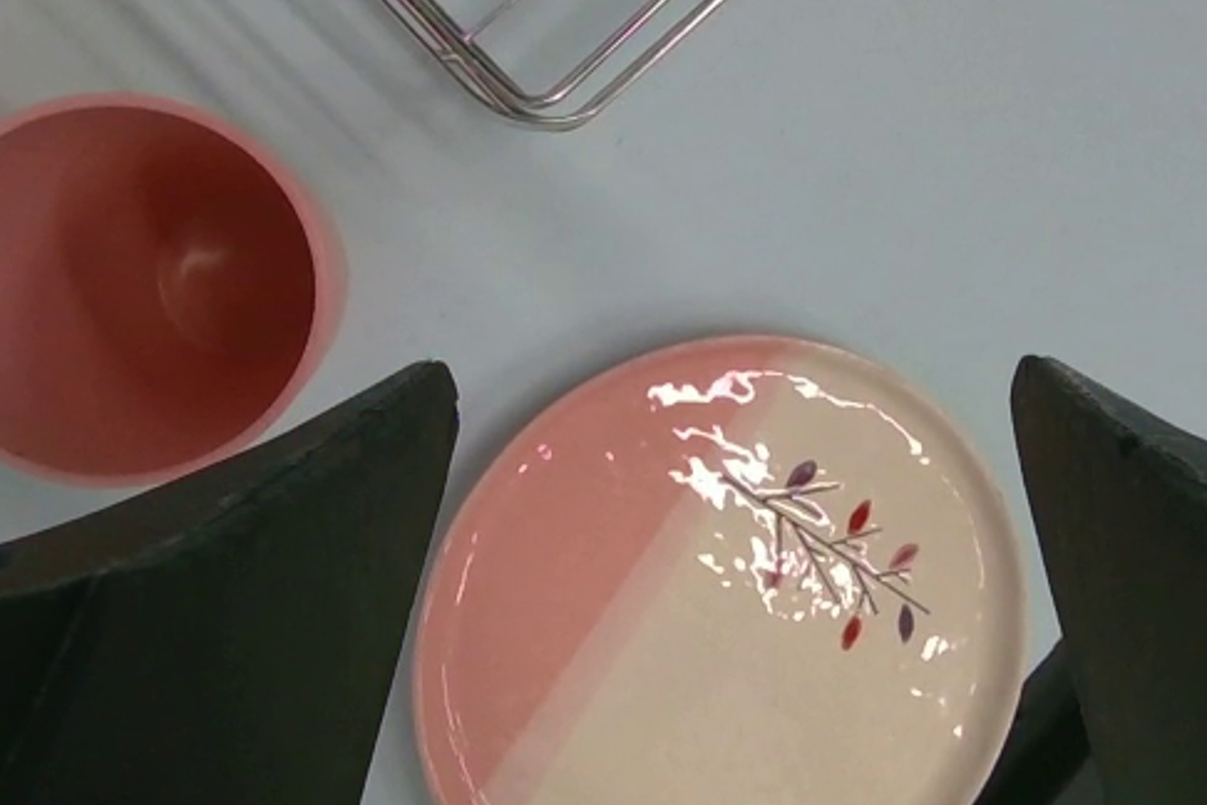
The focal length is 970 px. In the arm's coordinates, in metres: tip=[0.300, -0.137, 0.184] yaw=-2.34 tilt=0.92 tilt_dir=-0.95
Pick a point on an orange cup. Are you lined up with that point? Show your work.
Orange cup: at (127, 277)
Spot straight below the gripper: (612, 333)
Error right in the picture ≈ -0.136 m
Error up in the picture ≈ 0.018 m
Picture right, in the arm's axes = (cos(yaw), sin(yaw)) = (cos(-2.34), sin(-2.34)) = (-0.696, -0.718)
Picture up, in the arm's axes = (-sin(yaw), cos(yaw)) = (0.718, -0.696)
Move = error right × picture right + error up × picture up = -0.136 × (-0.696, -0.718) + 0.018 × (0.718, -0.696) = (0.108, 0.085) m
Target = tip + move = (0.300, -0.137) + (0.108, 0.085) = (0.408, -0.052) m
Length of the move = √(0.108² + 0.085²) = 0.137 m
Lined up (within 0.02 m)? 0.137 ≥ 0.02, so no
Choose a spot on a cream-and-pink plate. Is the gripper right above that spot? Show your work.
Cream-and-pink plate: at (721, 614)
Spot straight below the gripper: (612, 333)
Error right in the picture ≈ 0.035 m
Error up in the picture ≈ -0.095 m
Picture right, in the arm's axes = (cos(yaw), sin(yaw)) = (cos(-2.34), sin(-2.34)) = (-0.696, -0.718)
Picture up, in the arm's axes = (-sin(yaw), cos(yaw)) = (0.718, -0.696)
Move = error right × picture right + error up × picture up = 0.035 × (-0.696, -0.718) + (-0.095) × (0.718, -0.696) = (-0.093, 0.041) m
Target = tip + move = (0.300, -0.137) + (-0.093, 0.041) = (0.207, -0.096) m
Length of the move = √((-0.093)² + 0.041²) = 0.102 m
Lined up (within 0.02 m)? 0.102 ≥ 0.02, so no
